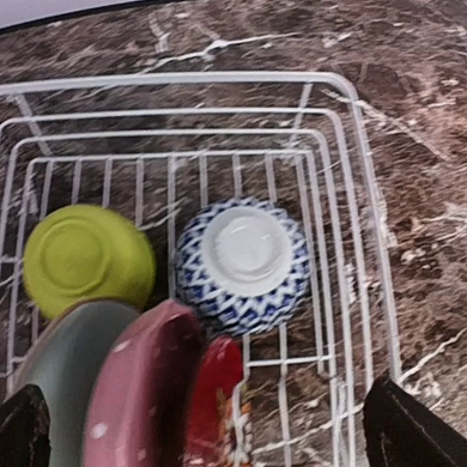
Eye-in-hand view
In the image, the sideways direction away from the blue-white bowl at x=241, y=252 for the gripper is left.
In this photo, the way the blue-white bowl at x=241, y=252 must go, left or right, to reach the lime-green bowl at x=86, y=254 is left.
